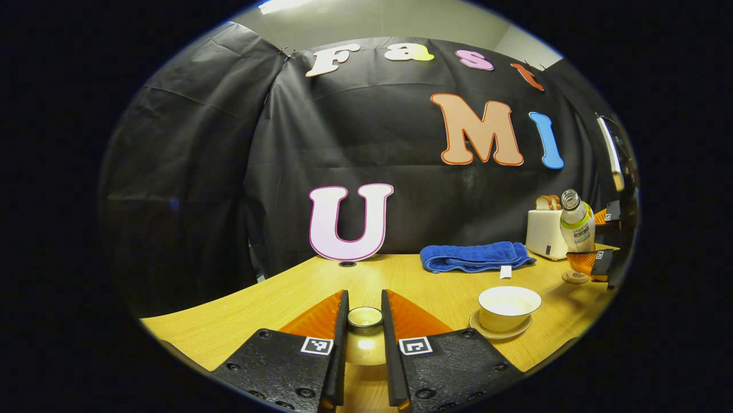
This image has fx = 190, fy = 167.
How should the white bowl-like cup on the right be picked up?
Grip it gently and keep it level, since it may be breakable and could have something in it.
Is the wooden table at column 275, row 297 less than 20 cm away from where the picture was taken?
Nope
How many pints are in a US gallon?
Eight pints
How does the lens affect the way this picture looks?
It gives a wide fisheye view, with curved lines and a dark border around a rounded image.
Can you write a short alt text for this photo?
A fisheye view of a robot gripper at a wooden table, with colorful letters on a black backdrop behind it.
How far is the spot at pixel column 376, row 179 from where the picture was taken (cm)? No need to be exact. Reply in plain English.
The distance from the camera to the spot at pixel column 376, row 179 is 65 cm.
Which has the larger depth value, the spot at pixel column 256, row 293 or the blue towel at column 475, row 256? Reply in plain English.
Looking at the spot at pixel column 256, row 293 and the blue towel at column 475, row 256, the one further back is the blue towel at column 475, row 256.
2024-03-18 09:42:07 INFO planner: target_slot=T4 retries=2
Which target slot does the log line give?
The log line gives the target slot as T4.
